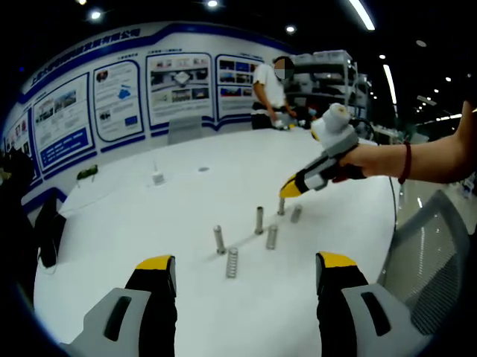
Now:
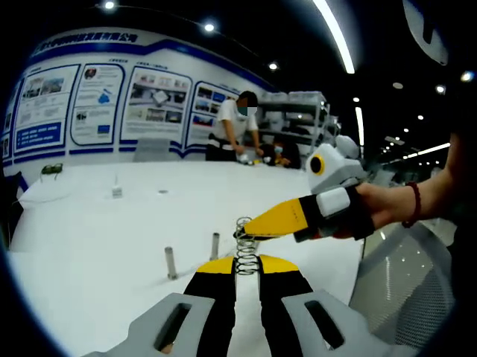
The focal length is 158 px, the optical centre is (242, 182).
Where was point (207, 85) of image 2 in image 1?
[227, 57]
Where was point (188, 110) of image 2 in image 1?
[213, 84]
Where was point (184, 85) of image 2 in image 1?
[203, 61]
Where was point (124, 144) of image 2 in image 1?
[156, 129]
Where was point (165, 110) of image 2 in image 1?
[190, 88]
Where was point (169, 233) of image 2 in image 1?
[215, 211]
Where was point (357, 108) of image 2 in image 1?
[385, 66]
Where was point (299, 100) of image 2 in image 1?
[325, 59]
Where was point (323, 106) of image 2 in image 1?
[351, 65]
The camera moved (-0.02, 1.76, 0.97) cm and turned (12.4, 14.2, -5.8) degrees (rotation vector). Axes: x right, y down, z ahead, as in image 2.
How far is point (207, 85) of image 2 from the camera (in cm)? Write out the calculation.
Same point in image 1: (227, 57)
Lens distortion: too large to triangulate
Depth by eye ≈ 218.6 cm
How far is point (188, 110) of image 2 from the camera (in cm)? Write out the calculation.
Same point in image 1: (213, 84)
Lens distortion: too large to triangulate
Depth by eye ≈ 212.6 cm
